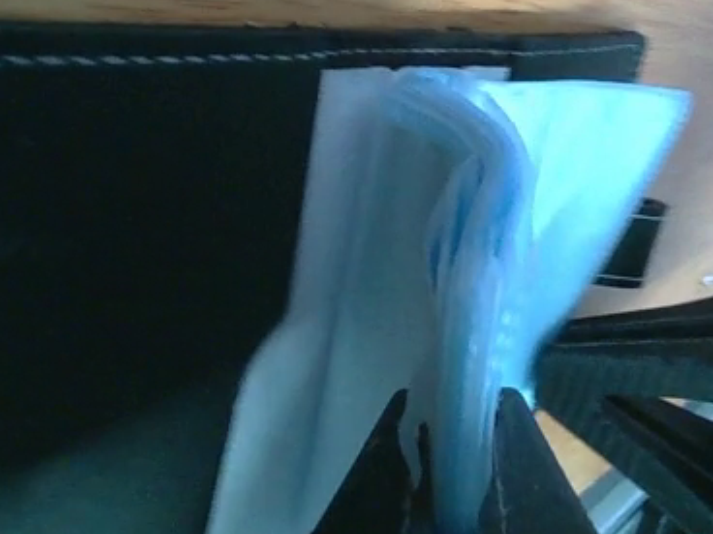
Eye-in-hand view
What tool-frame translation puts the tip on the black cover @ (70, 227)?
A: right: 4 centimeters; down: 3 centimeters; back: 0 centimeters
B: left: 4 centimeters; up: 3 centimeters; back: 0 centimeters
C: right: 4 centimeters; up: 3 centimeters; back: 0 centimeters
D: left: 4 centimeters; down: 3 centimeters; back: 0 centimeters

B

